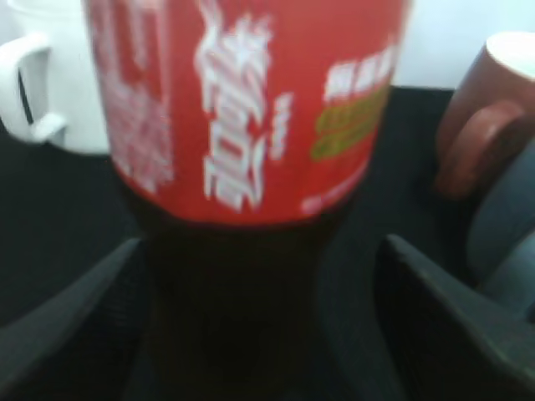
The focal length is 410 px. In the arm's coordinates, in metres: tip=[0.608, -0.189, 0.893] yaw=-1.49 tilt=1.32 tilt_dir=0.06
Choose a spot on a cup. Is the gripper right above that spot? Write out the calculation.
Cup: pixel (487, 125)
Spot straight below the gripper: (252, 374)
Gap right in the picture ≈ 0.115 m
Gap up in the picture ≈ 0.099 m
Picture right, in the arm's axes = (cos(yaw), sin(yaw)) = (cos(-1.49), sin(-1.49)) = (0.081, -0.997)
Picture up, in the arm's axes = (-sin(yaw), cos(yaw)) = (0.997, 0.081)
Move = gap right × picture right + gap up × picture up = 0.115 × (0.081, -0.997) + 0.099 × (0.997, 0.081) = (0.108, -0.107) m
Goal = tip + move = (0.608, -0.189) + (0.108, -0.107) = (0.716, -0.296) m
Length of the move = √(0.108² + (-0.107)²) = 0.152 m
Lined up (within 0.02 m)? 0.152 ≥ 0.02, so no
